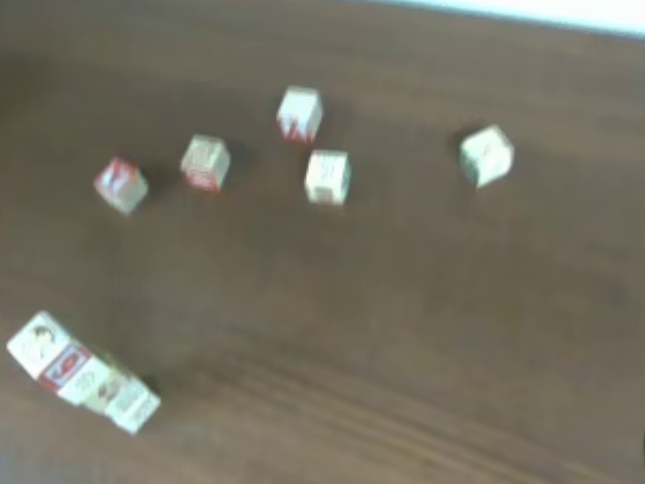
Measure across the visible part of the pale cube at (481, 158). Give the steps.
Actual size ≈ 4.4 cm
Edges: (462, 168), (510, 144)
Size in the image = √((510 - 462)² + (168 - 144)²) = 54 px
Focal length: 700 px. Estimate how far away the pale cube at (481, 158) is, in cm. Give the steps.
Distance = focal length × actual size / size in the image = 700 × 4.4 / 54 = 57.0 cm
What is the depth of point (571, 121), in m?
0.611
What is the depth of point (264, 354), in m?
0.532
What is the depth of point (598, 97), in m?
0.620
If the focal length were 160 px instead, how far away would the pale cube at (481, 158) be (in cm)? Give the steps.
Distance = focal length × actual size / size in the image = 160 × 4.4 / 54 = 13.0 cm
